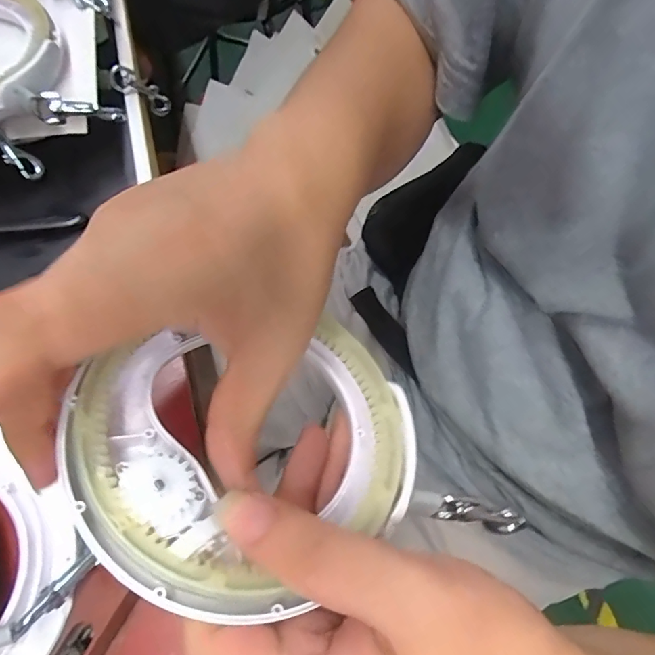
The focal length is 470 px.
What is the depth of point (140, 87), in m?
0.410
